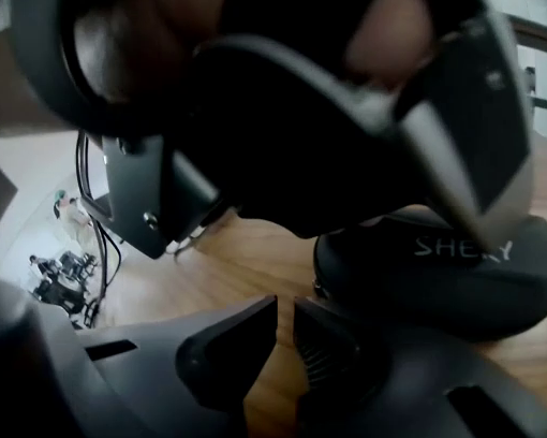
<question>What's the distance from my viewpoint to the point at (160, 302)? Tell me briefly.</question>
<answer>20.3 centimetres, roughly.</answer>
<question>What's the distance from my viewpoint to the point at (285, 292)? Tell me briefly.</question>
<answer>14.2 centimetres, roughly.</answer>
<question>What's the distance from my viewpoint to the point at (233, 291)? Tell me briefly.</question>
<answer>16.7 centimetres, roughly.</answer>
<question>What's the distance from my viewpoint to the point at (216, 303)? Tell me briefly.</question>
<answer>16.3 centimetres, roughly.</answer>
